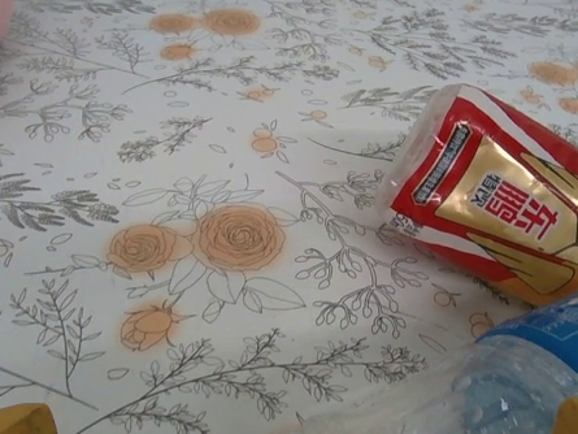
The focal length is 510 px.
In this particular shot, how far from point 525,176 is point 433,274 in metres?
0.06

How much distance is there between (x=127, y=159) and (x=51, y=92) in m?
0.08

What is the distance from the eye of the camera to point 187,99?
0.29m

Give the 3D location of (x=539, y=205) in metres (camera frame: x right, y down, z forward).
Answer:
(0.085, -0.004, 0.172)

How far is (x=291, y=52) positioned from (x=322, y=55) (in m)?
0.02

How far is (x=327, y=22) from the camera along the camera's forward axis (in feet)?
1.23

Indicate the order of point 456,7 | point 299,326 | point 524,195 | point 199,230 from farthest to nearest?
point 456,7
point 199,230
point 299,326
point 524,195

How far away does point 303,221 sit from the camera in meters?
0.23

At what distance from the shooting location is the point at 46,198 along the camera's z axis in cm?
23.2

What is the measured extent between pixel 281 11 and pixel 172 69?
0.11 metres

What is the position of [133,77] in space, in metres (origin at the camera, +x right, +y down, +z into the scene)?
(-0.092, -0.083, 0.306)

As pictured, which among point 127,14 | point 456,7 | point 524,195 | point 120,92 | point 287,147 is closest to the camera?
point 524,195

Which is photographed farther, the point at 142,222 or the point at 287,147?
the point at 287,147

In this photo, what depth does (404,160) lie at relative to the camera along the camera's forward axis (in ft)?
0.62

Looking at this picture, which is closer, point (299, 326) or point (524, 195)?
point (524, 195)

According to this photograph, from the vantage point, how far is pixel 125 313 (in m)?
0.19

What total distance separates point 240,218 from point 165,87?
11.5 centimetres

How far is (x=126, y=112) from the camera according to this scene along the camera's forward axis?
28.2 centimetres

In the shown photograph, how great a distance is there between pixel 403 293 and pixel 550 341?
8.3 centimetres

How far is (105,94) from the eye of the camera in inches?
11.50

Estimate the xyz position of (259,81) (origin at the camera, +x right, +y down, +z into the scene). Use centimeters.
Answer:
(-1.8, -8.2, 31.3)

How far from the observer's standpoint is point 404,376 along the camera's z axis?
0.600 feet

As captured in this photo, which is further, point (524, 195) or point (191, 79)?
point (191, 79)
